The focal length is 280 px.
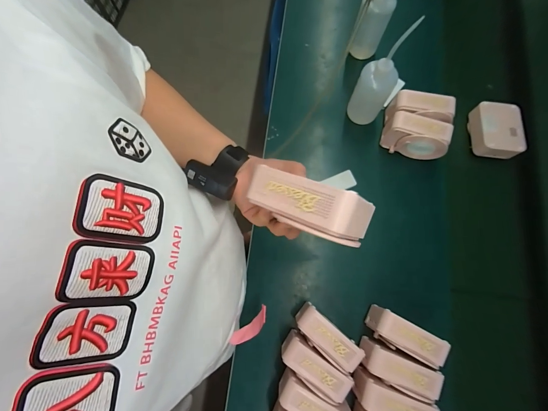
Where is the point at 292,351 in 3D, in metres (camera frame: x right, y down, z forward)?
(0.032, 0.257, 0.491)

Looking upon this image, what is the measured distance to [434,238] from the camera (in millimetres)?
680

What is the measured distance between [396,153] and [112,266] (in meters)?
0.661

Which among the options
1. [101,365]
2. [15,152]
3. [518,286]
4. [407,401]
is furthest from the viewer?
[518,286]

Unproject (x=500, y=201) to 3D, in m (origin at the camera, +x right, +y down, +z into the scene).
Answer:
(0.514, -0.010, 0.634)

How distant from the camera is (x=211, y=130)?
1.321 feet

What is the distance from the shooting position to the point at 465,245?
0.655 m

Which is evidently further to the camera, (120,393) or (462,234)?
(462,234)

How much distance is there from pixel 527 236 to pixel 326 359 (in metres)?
0.522

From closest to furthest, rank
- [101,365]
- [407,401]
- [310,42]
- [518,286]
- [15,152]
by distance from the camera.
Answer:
[15,152] → [101,365] → [407,401] → [518,286] → [310,42]

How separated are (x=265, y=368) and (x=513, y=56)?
1.227m

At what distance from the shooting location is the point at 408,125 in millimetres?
587

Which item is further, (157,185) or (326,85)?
(326,85)

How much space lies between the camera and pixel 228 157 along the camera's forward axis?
0.391 metres

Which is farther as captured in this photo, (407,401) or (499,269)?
(499,269)

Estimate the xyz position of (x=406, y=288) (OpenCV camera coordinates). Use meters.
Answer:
(0.320, 0.203, 0.677)

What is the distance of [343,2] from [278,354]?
0.933 m

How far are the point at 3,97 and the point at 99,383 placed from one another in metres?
0.182

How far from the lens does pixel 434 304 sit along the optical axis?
0.656 metres

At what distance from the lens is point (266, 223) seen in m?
0.383

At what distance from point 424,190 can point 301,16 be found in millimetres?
608

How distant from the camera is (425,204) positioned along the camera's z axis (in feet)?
2.255

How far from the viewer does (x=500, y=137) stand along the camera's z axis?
25.12 inches
